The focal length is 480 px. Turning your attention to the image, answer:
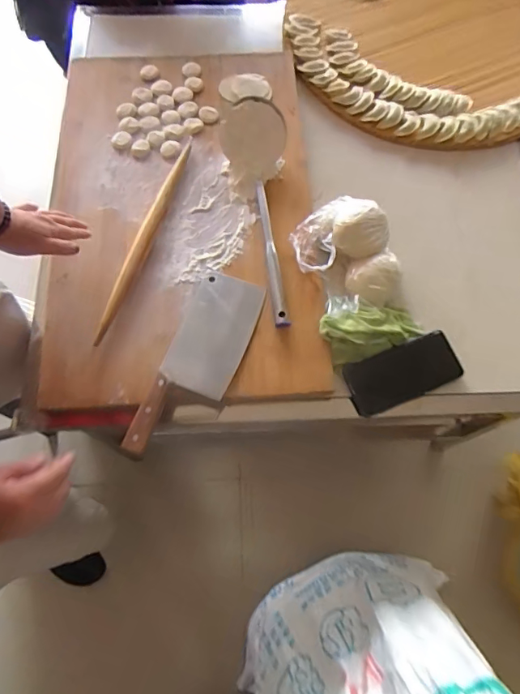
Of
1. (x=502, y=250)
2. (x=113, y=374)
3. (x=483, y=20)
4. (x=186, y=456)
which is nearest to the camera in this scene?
(x=113, y=374)

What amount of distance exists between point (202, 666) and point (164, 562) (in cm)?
25.3

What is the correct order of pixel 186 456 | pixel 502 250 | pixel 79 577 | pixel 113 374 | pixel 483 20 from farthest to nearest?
pixel 186 456, pixel 79 577, pixel 483 20, pixel 502 250, pixel 113 374

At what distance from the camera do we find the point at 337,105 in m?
0.875

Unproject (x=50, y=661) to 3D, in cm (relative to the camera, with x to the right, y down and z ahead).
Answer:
(-48.8, 73.3, 112.2)

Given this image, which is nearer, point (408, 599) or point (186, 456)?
point (408, 599)

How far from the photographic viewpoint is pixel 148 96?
86.3 centimetres

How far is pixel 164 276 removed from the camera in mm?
740

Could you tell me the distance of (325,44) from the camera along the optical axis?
0.931 meters

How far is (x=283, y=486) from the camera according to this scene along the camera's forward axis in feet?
4.422

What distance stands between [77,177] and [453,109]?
67.1cm

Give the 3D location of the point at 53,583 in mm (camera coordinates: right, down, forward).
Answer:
(-523, 597, 1216)

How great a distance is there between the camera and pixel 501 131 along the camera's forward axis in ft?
2.797

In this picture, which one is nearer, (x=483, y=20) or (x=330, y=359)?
(x=330, y=359)

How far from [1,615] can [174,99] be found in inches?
48.46

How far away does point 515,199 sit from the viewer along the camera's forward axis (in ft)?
2.707

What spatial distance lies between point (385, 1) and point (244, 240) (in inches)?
25.13

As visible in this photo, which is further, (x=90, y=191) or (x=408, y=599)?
(x=90, y=191)

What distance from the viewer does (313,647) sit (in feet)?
2.500

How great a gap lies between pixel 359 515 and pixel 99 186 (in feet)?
3.290

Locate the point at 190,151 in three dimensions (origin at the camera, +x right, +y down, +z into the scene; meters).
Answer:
(-0.118, -0.334, 0.821)

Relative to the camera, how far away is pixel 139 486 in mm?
1293

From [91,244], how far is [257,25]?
1228mm
